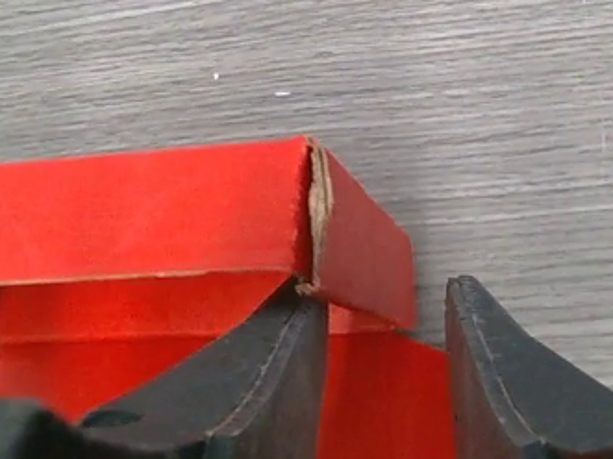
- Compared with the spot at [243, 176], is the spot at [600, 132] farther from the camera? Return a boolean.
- True
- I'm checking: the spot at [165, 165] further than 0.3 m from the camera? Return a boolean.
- False
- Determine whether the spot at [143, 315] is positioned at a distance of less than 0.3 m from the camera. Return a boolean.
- True
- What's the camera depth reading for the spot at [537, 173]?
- Approximately 0.188 m.
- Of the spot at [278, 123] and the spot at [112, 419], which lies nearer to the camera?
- The spot at [112, 419].
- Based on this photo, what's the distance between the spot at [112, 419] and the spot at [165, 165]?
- Approximately 0.054 m.
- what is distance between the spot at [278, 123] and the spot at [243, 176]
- Approximately 0.095 m.
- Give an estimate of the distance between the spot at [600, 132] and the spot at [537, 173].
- Approximately 0.020 m.
